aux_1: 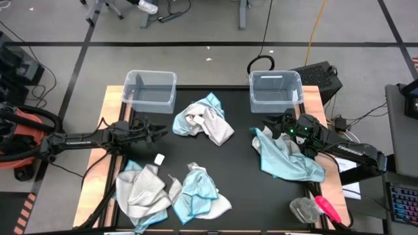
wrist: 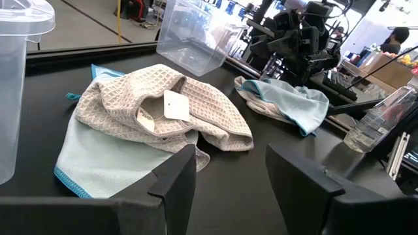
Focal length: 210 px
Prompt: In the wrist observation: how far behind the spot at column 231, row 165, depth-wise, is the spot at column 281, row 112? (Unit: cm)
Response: It's 21.2 cm farther away.

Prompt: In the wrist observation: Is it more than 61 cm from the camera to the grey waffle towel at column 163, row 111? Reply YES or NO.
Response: NO.

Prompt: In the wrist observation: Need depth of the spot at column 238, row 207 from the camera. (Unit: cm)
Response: Depth: 25.9 cm.

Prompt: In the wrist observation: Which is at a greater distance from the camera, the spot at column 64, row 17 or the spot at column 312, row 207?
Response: The farther one is the spot at column 64, row 17.

